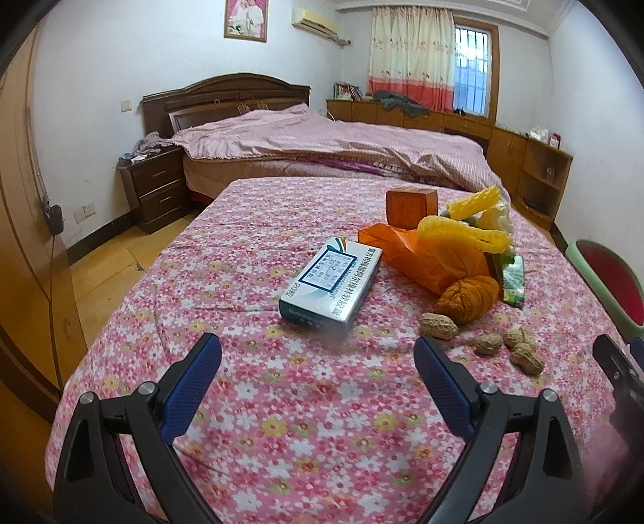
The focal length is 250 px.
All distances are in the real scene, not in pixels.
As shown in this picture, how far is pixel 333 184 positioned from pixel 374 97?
3.315 metres

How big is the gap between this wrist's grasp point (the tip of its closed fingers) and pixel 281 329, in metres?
0.045

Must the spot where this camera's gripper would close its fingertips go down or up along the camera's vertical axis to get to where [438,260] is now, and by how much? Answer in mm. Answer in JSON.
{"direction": "up", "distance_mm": 39}

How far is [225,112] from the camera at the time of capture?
5.916 ft

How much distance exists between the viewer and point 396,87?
8.717ft

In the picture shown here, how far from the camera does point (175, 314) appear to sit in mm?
174

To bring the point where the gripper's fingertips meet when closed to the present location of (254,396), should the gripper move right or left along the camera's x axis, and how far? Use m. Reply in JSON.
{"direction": "left", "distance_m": 0.037}

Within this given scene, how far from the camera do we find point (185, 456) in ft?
0.293

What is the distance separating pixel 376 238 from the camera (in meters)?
0.225

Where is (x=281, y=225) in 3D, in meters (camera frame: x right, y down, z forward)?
(-0.044, -0.049, 0.289)

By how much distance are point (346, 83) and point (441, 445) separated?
4.154m

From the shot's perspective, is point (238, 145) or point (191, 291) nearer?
point (191, 291)

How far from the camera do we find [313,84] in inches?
105.44

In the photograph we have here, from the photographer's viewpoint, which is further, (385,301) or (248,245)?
(248,245)

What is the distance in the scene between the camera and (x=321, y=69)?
2.660 m

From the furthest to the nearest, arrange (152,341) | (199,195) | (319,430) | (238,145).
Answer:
1. (199,195)
2. (238,145)
3. (152,341)
4. (319,430)

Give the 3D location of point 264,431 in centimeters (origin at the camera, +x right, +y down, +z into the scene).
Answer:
(-2.9, 8.9, 11.0)

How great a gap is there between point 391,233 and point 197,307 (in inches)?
6.93

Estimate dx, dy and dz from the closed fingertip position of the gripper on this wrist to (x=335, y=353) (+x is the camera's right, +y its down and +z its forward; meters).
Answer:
(0.011, 0.020, 0.021)

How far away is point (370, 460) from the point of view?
0.095m

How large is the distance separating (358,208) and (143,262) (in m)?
1.365

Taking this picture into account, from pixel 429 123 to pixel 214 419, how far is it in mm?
3327

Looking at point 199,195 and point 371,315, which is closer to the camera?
point 371,315

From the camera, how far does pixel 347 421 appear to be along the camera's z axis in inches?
4.53

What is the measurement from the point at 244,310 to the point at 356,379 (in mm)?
98

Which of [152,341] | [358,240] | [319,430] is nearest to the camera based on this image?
[319,430]

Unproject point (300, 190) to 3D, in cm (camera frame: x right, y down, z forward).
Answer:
(-3.0, -12.2, 38.6)
